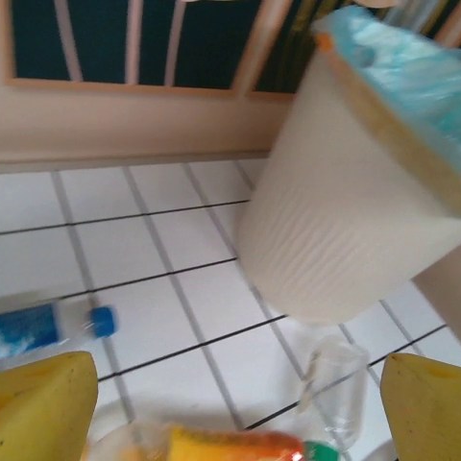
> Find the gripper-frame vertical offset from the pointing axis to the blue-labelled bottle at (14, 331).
It's 5.8 inches down.
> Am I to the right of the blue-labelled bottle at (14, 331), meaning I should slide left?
Yes
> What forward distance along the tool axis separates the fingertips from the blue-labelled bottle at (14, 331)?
Around 7.2 inches forward.
